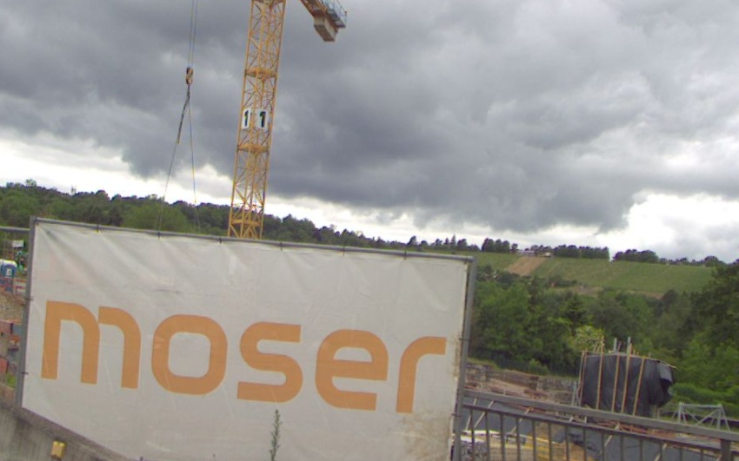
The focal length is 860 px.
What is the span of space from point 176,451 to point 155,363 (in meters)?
0.68

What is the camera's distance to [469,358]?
6.66 m

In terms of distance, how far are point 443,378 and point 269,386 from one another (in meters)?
1.34

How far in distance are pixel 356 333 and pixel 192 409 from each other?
1.38m

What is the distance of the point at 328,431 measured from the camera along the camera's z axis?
652 centimetres

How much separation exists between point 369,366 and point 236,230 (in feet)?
173

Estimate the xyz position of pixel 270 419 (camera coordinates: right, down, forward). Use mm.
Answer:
(-764, 1396, 6440)

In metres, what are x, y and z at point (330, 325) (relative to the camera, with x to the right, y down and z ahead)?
(-0.31, 0.70, 6.52)

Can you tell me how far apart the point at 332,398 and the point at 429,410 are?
759 mm

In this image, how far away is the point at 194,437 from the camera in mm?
6410

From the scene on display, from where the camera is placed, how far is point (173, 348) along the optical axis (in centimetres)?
639

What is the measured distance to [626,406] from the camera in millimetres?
58200

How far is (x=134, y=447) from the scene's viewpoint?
21.0ft

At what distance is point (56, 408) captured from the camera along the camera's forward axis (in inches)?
251

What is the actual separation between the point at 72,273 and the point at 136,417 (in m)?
1.18

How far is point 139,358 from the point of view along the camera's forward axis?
638 centimetres

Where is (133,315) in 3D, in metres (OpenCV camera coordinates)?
(-1.82, 0.62, 6.40)

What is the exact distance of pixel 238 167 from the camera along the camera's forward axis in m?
58.5
